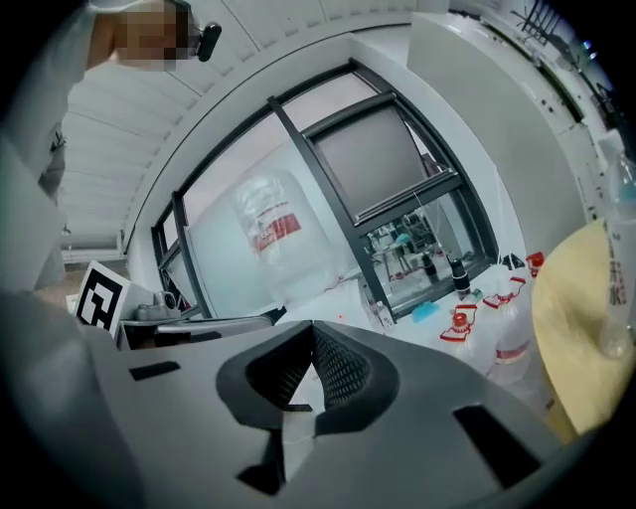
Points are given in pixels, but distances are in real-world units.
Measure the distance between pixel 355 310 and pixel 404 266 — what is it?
0.955m

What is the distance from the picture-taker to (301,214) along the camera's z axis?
45.4 cm

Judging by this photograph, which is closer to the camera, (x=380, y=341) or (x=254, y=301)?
(x=380, y=341)

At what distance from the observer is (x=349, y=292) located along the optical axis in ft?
1.381

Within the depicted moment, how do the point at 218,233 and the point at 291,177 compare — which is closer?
the point at 291,177

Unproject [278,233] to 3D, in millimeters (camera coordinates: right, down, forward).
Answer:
(-107, -48, 427)

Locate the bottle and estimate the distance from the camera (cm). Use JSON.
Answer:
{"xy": [273, 240], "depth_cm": 42.9}

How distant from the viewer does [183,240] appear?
4.824 feet

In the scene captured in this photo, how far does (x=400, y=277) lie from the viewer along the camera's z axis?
1.086 metres

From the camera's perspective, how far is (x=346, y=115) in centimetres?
91.1

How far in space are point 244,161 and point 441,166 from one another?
1693mm

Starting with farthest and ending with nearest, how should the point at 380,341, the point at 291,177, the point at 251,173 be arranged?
the point at 251,173 → the point at 291,177 → the point at 380,341

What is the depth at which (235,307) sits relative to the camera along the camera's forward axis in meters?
1.357

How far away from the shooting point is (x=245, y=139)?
1267 mm

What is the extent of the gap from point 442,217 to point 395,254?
22.41 inches

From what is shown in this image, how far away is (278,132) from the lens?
3.742 feet

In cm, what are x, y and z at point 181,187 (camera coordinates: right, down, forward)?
(-179.8, -83.6, 152.5)

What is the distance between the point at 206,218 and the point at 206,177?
51.6 centimetres
